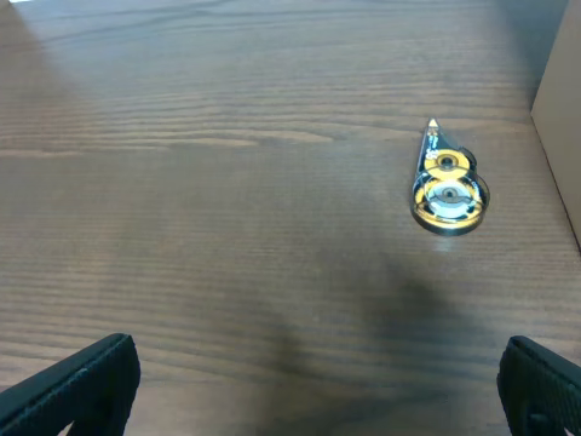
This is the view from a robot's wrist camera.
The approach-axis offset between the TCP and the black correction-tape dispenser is 15.7 cm.
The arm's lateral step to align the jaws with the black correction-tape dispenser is 8.5 cm to the right.
